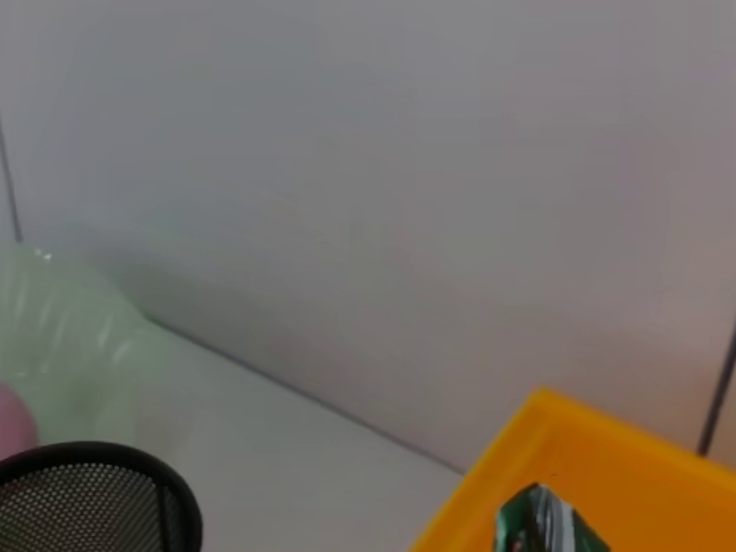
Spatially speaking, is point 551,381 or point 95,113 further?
point 95,113

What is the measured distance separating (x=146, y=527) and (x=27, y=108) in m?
0.282

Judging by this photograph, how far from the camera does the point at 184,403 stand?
1.617 ft

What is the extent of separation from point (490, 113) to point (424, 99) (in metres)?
0.028

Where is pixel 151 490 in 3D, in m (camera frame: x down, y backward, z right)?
(0.070, -0.313, -0.070)

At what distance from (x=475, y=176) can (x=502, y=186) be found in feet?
0.038

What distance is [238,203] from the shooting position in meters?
0.453

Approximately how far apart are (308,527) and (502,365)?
11.3 centimetres

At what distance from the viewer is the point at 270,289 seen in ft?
1.551

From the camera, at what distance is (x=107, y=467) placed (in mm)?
317

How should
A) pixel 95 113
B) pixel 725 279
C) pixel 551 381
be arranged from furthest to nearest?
pixel 95 113 → pixel 551 381 → pixel 725 279

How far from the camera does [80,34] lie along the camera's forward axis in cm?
45.8

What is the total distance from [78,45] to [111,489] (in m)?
0.240

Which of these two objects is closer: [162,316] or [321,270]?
[321,270]

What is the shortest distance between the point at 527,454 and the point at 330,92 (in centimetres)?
16.2

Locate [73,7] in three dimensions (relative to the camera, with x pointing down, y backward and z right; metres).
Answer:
(-0.128, -0.451, -0.140)

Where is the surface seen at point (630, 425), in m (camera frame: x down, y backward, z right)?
(0.059, -0.389, 0.104)

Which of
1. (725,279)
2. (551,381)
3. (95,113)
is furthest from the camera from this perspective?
(95,113)

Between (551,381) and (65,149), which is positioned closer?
(551,381)

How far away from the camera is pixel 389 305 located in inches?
17.10

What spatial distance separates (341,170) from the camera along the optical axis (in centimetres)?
40.8

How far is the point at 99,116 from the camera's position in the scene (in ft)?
1.570

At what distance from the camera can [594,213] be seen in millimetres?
353
